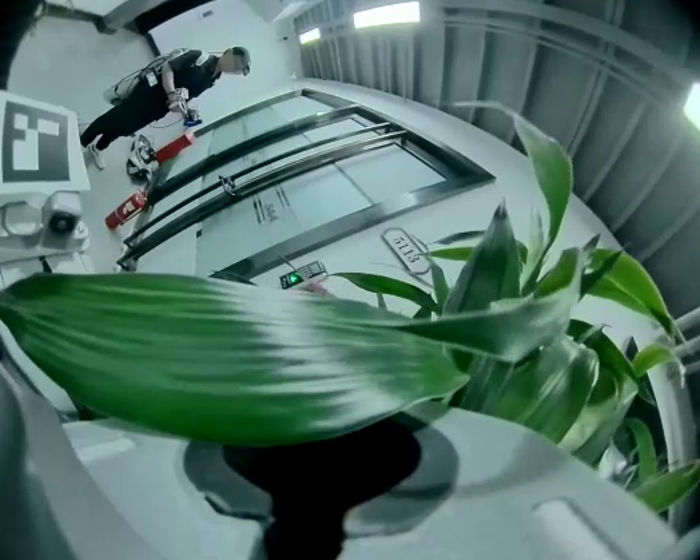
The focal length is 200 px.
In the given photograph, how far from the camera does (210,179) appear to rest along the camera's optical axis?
1.46 meters

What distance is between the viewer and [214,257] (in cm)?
99.0

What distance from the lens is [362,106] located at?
5.830 feet

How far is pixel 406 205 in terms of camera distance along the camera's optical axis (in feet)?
3.16

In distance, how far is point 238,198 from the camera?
1252 millimetres

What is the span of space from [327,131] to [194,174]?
1.40m

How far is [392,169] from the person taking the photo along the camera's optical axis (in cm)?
122.8

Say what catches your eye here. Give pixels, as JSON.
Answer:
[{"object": "dark mass", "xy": [317, 475]}, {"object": "person", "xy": [172, 79]}]

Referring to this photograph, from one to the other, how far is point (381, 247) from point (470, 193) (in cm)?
64.3

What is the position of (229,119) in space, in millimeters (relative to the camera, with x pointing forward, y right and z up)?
(2503, -1936, 2709)

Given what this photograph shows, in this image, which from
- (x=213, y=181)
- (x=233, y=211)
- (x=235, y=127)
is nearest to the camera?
(x=233, y=211)

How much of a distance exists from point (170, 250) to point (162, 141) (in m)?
2.29

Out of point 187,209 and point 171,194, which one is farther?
point 171,194

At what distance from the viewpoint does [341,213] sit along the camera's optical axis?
104.5 cm

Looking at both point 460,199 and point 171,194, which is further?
point 171,194

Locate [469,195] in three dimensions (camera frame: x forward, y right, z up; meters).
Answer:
(0.971, 0.641, 0.444)

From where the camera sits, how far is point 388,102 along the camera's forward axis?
1940 millimetres

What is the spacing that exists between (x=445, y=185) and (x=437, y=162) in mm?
341
